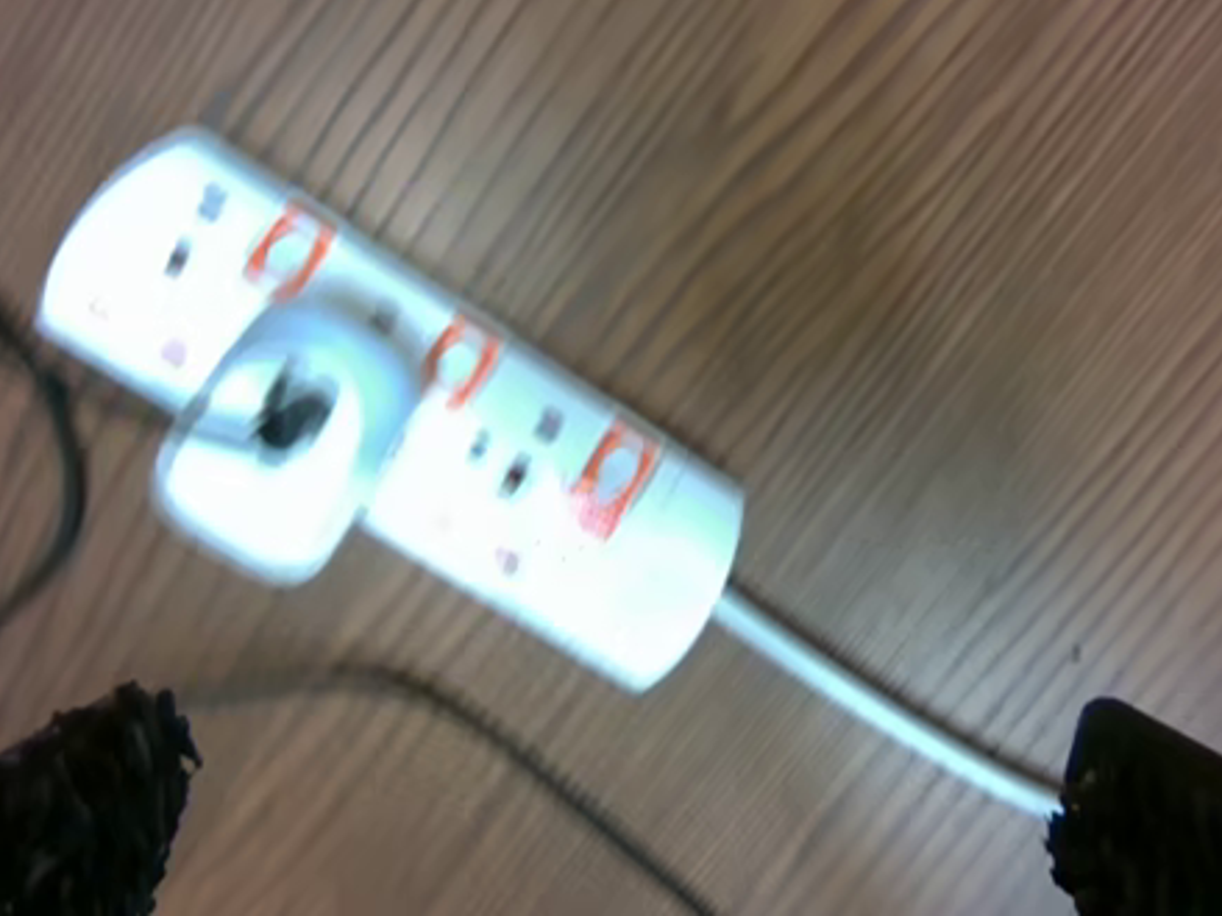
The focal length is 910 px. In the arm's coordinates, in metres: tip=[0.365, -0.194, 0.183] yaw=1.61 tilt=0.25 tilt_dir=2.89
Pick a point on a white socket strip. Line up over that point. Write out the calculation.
White socket strip: pixel (535, 494)
Where the gripper would land: (595, 417)
Offset right in the image ~ -0.017 m
Offset up in the image ~ -0.021 m
Image right, in the arm's axes = (cos(yaw), sin(yaw)) = (cos(1.61), sin(1.61)) = (-0.039, 0.999)
Image up, in the arm's axes = (-sin(yaw), cos(yaw)) = (-0.999, -0.039)
Move = offset right * image right + offset up * image up = -0.017 * (-0.039, 0.999) + (-0.021) * (-0.999, -0.039) = (0.022, -0.016) m
Target = tip + move = (0.365, -0.194) + (0.022, -0.016) = (0.387, -0.210) m
Length of the move = sqrt(0.022**2 + (-0.016)**2) = 0.027 m
Lined up already (within 0.02 m)? 0.027 >= 0.02, so no
